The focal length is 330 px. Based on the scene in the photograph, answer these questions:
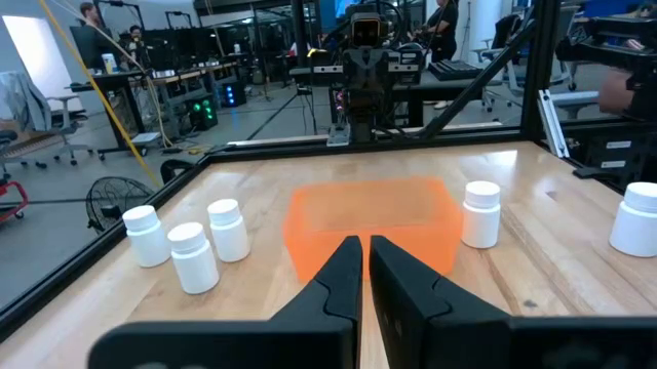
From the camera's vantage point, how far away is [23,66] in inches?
144.65

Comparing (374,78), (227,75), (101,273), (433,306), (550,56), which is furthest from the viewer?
(227,75)

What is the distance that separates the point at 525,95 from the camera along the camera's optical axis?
2.244ft

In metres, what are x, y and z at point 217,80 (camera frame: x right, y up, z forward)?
(-1.594, 1.500, 4.622)

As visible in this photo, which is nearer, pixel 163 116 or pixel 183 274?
pixel 183 274

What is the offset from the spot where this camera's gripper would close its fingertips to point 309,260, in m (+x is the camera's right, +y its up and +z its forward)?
(-0.033, -0.057, 0.237)

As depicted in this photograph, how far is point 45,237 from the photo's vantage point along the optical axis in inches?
91.14

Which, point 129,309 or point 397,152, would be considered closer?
point 129,309

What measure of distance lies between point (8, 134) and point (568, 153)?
4789mm

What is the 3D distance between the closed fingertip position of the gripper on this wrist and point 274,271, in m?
0.30

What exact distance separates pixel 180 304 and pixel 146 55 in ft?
12.91

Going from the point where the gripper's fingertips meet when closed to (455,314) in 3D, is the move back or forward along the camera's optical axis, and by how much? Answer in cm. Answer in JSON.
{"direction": "back", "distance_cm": 5.1}

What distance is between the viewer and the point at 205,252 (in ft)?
1.17

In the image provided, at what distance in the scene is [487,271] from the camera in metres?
0.35

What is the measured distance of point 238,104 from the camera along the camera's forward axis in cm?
486.2

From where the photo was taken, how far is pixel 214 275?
14.55 inches

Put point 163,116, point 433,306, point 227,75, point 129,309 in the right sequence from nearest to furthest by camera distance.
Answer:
1. point 433,306
2. point 129,309
3. point 163,116
4. point 227,75

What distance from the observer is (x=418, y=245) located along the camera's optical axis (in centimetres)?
33.7

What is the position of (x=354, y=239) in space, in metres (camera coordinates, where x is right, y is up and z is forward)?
(0.007, -0.016, 0.104)

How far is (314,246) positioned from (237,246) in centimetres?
12.3

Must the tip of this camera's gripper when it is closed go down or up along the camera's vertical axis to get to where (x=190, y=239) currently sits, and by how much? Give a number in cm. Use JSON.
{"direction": "down", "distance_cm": 3.4}

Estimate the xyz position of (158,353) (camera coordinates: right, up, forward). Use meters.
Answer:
(-0.019, -0.018, 0.036)

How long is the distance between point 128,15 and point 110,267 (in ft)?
15.06

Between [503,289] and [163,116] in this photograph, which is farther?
[163,116]

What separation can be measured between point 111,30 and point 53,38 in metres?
0.88

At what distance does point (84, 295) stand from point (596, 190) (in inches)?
27.23

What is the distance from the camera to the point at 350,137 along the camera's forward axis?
766mm
